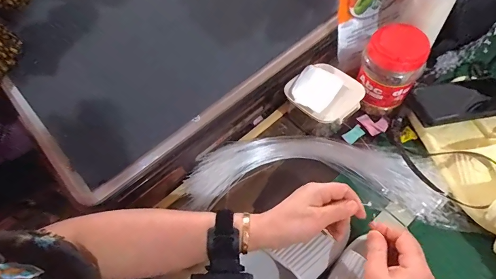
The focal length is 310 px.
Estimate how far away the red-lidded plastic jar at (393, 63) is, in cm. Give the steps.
Endpoints: (414, 25), (367, 112)
Real span: about 16.2 cm
Span in pixels = sqrt((414 - 367)^2 + (112 - 25)^2) = 99 px
Distance from the camera = focal length * real span / span in pixels = 310 * 16.2 / 99 = 50.7 cm
